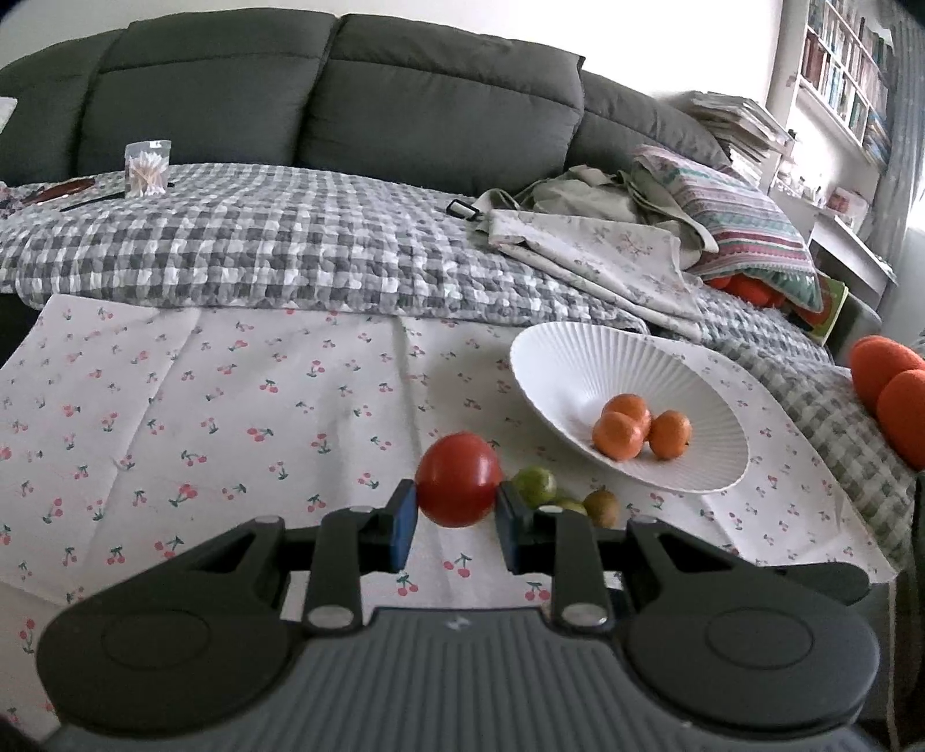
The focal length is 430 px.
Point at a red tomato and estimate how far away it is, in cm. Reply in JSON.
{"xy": [458, 487], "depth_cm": 14.4}
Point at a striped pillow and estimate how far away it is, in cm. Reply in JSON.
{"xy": [746, 232], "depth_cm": 60.2}
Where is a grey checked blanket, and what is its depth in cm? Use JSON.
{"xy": [289, 243], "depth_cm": 38.6}
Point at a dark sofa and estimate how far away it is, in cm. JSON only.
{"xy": [347, 110], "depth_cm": 74.1}
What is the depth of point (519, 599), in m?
0.202
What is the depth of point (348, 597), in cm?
6.6
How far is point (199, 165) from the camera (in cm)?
64.7
